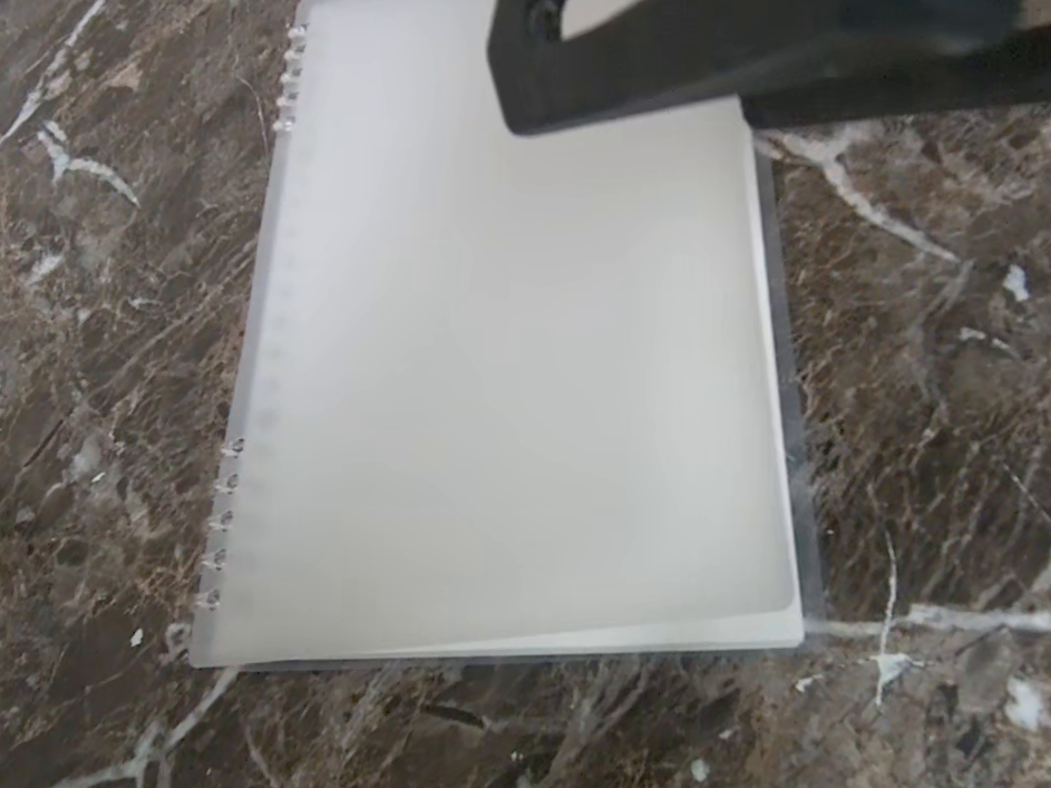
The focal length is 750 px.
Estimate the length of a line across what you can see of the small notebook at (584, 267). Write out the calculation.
True size ≈ 15.7 cm
Edge pixels: (255, 278), (766, 262)
Apparent size = √((766 - 255)² + (278 - 262)²) = 511 px
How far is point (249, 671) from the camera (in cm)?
19.4
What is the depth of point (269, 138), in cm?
26.2
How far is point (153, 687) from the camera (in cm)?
19.9
